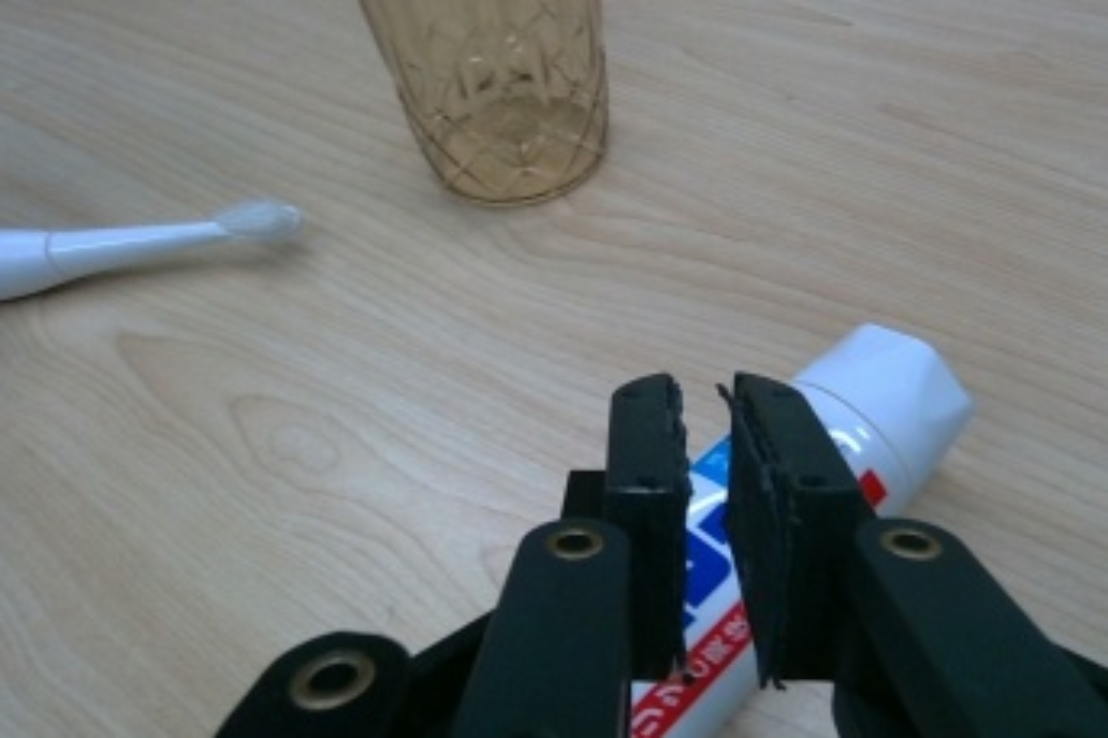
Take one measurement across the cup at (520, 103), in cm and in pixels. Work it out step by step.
Actual size ≈ 6.8 cm
Edges: (404, 103), (607, 103)
Apparent size = 607 - 404 = 203 px
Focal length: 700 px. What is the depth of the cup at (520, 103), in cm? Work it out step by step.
Distance from the camera = focal length * actual size / apparent size = 700 * 6.8 / 203 = 23.4 cm
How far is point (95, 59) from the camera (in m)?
0.339
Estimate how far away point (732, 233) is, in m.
0.238
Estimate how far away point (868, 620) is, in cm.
6.6
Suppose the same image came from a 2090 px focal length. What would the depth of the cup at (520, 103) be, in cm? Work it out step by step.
Distance from the camera = focal length * actual size / apparent size = 2090 * 6.8 / 203 = 70.0 cm
